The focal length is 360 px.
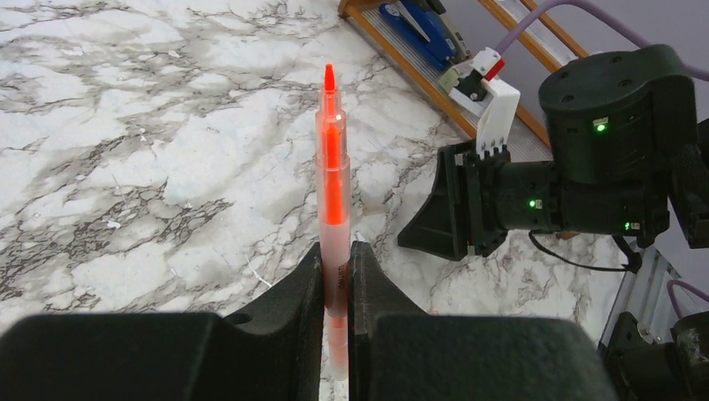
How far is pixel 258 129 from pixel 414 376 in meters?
0.379

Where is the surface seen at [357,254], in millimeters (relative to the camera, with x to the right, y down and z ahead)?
(0, 17, 124)

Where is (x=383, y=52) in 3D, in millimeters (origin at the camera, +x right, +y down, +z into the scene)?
(40, -242, 571)

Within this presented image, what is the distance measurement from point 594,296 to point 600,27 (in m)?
0.421

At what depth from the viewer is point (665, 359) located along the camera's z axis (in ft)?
1.333

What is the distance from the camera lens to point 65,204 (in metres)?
0.264

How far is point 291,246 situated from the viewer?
0.332 meters

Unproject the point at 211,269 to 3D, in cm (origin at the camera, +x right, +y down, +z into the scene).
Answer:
(-11.7, 5.2, 28.9)

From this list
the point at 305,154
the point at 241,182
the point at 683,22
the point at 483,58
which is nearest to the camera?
the point at 483,58

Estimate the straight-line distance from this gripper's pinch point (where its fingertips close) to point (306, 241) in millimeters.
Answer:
198

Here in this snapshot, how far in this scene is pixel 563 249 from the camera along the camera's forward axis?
53.0 centimetres

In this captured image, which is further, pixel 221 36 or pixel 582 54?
pixel 582 54

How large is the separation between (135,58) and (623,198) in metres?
0.434

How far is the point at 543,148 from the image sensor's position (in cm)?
64.7

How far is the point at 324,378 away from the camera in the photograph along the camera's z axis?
0.289 m

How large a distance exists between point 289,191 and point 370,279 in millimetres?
272

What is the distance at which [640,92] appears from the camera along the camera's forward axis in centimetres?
18.9

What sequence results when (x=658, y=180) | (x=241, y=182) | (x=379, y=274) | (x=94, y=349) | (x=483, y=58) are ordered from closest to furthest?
(x=94, y=349) < (x=379, y=274) < (x=658, y=180) < (x=483, y=58) < (x=241, y=182)

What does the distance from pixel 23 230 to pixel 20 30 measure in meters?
0.196

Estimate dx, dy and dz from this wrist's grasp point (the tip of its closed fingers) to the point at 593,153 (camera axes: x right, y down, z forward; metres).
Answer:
(0.147, -0.049, 0.065)

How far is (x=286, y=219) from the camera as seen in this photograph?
343 mm

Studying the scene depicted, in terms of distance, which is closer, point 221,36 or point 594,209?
point 594,209

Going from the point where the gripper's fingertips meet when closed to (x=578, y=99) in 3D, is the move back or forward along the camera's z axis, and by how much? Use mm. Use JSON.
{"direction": "forward", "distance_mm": 54}

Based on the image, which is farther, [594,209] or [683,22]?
[683,22]

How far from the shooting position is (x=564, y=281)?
0.494m

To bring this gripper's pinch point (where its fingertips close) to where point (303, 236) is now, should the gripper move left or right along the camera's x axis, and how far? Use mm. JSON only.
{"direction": "left", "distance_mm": 44}

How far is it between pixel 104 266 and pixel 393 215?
27.0cm
